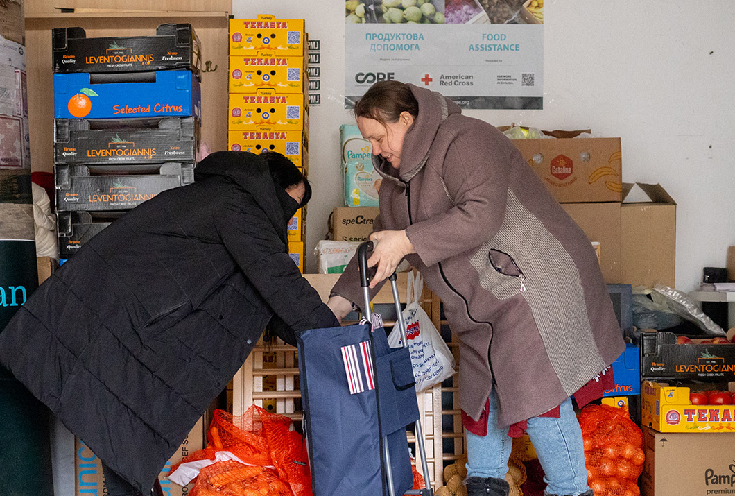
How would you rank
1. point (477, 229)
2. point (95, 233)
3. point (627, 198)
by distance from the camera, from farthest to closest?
point (627, 198)
point (95, 233)
point (477, 229)

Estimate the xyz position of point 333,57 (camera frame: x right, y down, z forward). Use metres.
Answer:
(-0.17, -0.96, 3.88)

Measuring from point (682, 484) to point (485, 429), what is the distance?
0.78 meters

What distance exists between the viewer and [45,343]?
7.28ft

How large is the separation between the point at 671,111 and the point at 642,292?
1125mm

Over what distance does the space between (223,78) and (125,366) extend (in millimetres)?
2100

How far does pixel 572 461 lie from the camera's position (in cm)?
243

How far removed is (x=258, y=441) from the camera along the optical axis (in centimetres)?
285

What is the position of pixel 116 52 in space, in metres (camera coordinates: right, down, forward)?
(-1.06, -0.82, 3.20)

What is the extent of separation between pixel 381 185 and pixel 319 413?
2.66 ft

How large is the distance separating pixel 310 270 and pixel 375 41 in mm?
1200

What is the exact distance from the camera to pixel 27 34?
3907 millimetres

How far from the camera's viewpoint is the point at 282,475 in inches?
109

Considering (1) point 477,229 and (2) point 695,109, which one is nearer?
(1) point 477,229

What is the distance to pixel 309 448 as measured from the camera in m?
2.29

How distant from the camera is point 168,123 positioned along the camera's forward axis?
3.21 meters

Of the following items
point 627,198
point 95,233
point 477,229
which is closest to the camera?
point 477,229

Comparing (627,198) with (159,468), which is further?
(627,198)

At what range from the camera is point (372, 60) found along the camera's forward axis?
3.87 metres

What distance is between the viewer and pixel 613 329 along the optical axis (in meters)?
2.47

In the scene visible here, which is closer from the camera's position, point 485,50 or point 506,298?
point 506,298

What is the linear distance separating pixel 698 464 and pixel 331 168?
6.96ft

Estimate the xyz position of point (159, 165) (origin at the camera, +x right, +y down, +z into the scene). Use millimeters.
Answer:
(-885, -351, 3239)
